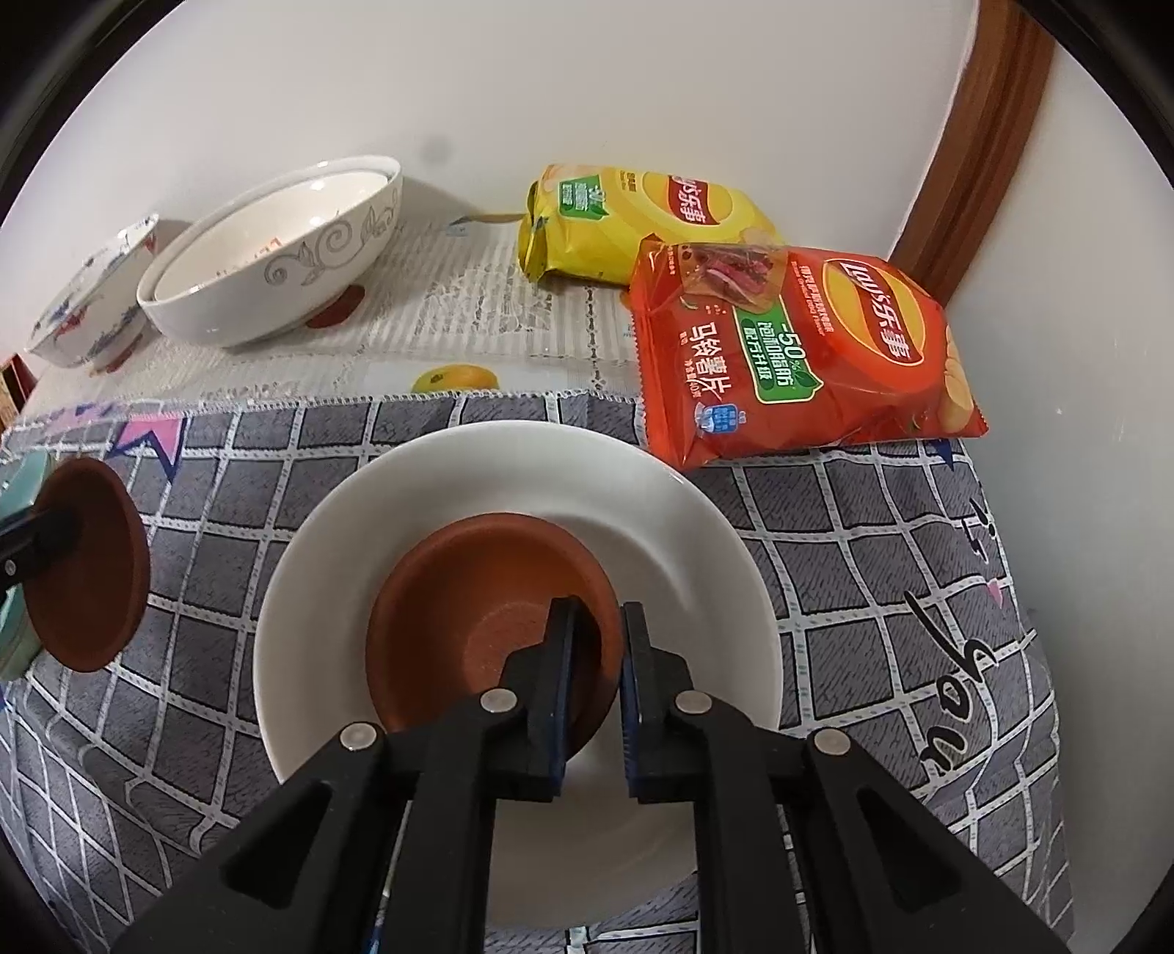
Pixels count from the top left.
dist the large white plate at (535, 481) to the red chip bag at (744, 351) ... 95 millimeters
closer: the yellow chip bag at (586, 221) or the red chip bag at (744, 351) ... The red chip bag
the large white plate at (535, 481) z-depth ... 124 millimeters
